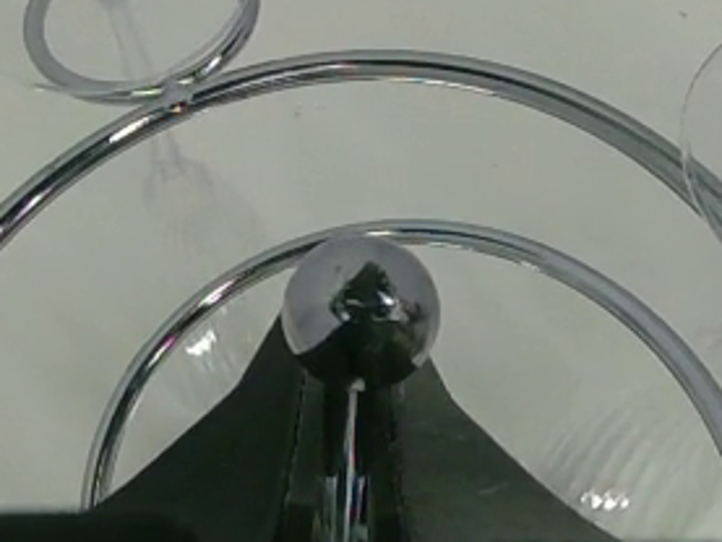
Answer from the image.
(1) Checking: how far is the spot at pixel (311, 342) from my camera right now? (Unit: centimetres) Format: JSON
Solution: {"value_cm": 12.1}
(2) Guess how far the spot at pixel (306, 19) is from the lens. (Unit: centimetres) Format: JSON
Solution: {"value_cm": 47.7}
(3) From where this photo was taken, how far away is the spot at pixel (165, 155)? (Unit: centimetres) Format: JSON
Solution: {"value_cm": 44.3}
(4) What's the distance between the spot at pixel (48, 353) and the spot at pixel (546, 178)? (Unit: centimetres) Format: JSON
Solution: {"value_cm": 22.2}
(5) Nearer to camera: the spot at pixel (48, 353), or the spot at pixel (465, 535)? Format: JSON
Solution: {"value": "spot at pixel (465, 535)"}
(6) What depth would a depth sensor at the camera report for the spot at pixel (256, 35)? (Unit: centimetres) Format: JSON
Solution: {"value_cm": 47.2}
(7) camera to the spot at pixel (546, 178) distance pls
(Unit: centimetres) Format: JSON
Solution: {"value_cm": 44.6}
